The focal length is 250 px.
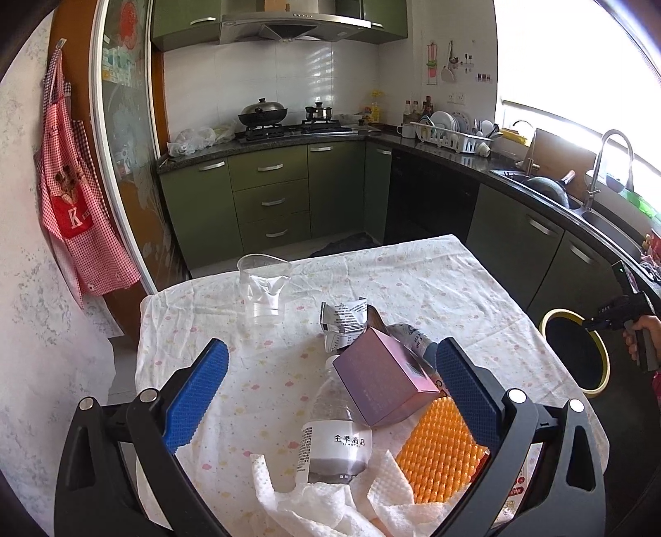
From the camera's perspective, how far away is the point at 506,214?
756 millimetres

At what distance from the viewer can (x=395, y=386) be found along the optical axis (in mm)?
187

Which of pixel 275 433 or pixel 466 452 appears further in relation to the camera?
pixel 275 433

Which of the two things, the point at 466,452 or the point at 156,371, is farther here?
the point at 156,371

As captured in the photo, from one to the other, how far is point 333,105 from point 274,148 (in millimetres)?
849

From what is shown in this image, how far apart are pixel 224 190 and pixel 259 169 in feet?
0.77

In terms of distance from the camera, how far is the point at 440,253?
457 mm

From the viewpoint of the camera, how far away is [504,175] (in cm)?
80.5

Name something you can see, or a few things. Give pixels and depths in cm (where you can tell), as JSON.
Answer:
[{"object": "clear water bottle", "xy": [337, 434]}, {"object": "silver wrapper", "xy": [345, 324], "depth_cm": 27.3}, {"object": "white patterned cloth", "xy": [434, 281], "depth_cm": 41.6}, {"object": "bin", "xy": [599, 372]}, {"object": "red apron", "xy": [70, 198]}, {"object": "pink box", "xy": [380, 384], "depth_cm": 19.6}]

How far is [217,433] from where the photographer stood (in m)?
0.22

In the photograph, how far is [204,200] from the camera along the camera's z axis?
1284 millimetres

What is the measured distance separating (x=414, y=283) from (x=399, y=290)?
3.5 cm

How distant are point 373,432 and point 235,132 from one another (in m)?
1.86

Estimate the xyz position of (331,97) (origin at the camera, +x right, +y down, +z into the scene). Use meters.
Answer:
(0.028, -1.380, 1.670)

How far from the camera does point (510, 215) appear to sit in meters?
0.74

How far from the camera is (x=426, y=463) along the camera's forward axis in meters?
0.14

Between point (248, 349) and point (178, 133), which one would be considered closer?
point (248, 349)

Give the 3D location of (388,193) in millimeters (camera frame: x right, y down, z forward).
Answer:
(360, -464, 1432)
